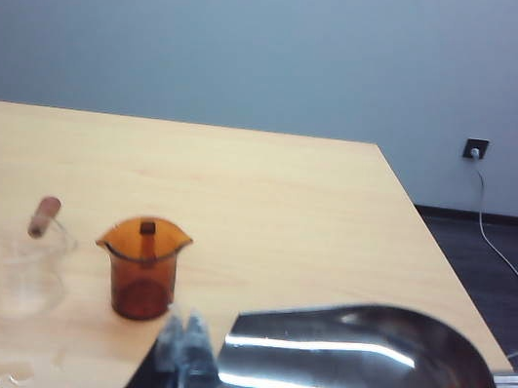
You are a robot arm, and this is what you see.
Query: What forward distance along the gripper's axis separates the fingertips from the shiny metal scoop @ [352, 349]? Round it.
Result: 5 inches
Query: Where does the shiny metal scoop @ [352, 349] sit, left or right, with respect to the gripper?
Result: right
